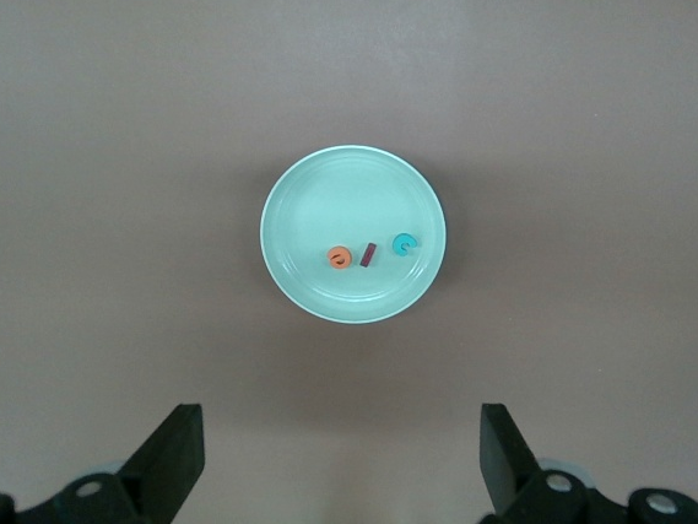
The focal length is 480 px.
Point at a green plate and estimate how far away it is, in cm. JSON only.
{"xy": [351, 198], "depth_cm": 52.0}
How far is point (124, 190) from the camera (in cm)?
52.2
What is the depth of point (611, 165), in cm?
50.6
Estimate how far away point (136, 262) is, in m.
0.546
